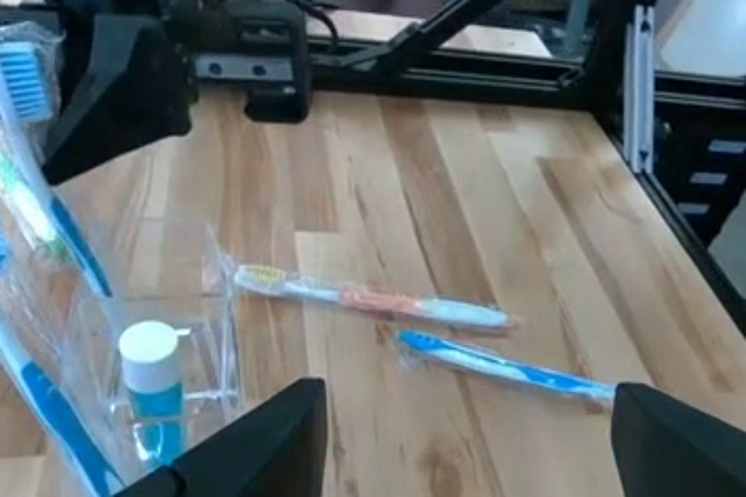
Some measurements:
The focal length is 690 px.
how to center the jaws on the blue toothbrush at <13, 68>? left or right, up or down, how much
Reply in plain English.
The move is 158 millimeters to the left and 52 millimeters up.
